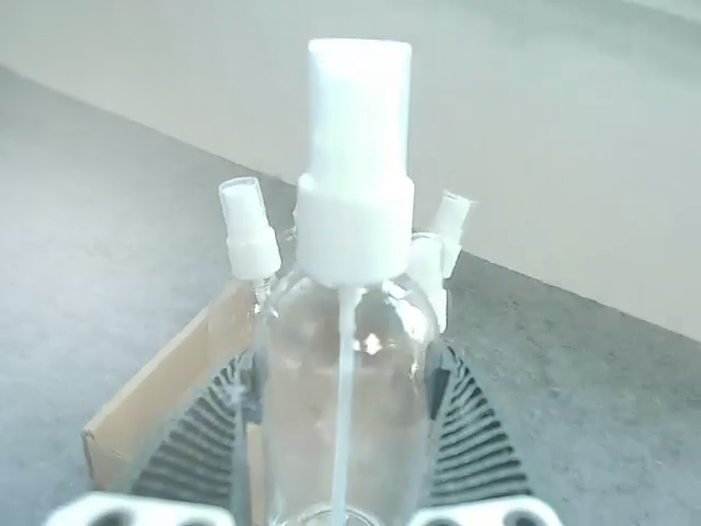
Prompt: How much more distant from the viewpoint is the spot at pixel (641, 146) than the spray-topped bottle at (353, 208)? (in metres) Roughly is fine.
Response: 0.31 m

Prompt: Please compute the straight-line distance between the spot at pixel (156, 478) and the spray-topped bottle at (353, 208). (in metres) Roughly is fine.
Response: 0.05 m

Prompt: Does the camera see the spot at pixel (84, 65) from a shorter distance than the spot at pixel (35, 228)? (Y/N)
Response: N

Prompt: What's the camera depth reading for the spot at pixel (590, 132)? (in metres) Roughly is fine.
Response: 0.40 m

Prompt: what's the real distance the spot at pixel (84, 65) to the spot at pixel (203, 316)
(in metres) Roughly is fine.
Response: 0.43 m

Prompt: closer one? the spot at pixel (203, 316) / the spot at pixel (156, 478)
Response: The spot at pixel (156, 478)

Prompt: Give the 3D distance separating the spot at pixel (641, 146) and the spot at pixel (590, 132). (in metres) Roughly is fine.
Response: 0.04 m

